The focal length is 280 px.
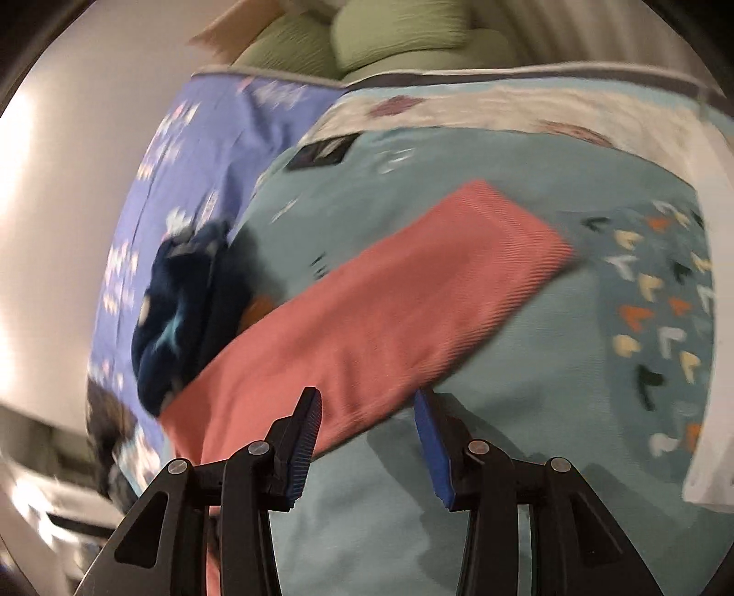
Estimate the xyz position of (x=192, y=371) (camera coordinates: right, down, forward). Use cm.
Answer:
(-17.0, 4.7, 23.0)

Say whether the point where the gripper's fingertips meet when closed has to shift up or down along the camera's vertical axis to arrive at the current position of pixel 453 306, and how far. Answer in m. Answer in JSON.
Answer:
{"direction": "up", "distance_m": 0.043}

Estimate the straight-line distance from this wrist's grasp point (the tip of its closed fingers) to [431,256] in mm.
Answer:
78

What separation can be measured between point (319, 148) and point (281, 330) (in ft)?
1.078

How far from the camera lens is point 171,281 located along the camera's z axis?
0.631ft

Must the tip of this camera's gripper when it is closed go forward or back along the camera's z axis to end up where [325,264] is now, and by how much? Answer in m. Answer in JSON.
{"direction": "forward", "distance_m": 0.072}

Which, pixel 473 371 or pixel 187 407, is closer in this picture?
pixel 473 371

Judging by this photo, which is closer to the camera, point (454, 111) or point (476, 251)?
point (476, 251)

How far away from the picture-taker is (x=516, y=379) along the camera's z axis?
9.7cm

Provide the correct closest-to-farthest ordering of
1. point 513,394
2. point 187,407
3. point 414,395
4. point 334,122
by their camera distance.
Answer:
point 513,394, point 414,395, point 187,407, point 334,122

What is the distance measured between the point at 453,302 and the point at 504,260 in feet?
0.109

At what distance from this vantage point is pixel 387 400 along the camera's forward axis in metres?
0.120

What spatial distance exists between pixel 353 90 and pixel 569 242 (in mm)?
544

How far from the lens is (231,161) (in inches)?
24.50

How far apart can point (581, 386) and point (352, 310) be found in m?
0.117

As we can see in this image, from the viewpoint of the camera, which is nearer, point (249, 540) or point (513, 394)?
point (249, 540)

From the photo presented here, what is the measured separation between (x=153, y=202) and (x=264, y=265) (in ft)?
2.922

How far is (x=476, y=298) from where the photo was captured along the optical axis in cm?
12.1

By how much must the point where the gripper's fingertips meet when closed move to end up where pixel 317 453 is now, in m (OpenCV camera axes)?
(-0.028, 0.030, 0.001)

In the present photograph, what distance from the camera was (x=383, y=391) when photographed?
0.123 meters

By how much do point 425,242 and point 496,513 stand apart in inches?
5.23

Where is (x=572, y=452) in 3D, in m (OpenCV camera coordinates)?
(0.073, 0.047, 0.075)

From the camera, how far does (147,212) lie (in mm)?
733

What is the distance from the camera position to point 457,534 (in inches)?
3.12

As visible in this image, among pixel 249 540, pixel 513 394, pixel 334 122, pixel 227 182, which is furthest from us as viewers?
pixel 227 182

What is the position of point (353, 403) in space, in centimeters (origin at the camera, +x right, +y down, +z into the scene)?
(-0.8, 3.8, 12.8)

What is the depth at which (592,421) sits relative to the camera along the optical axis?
0.249 ft
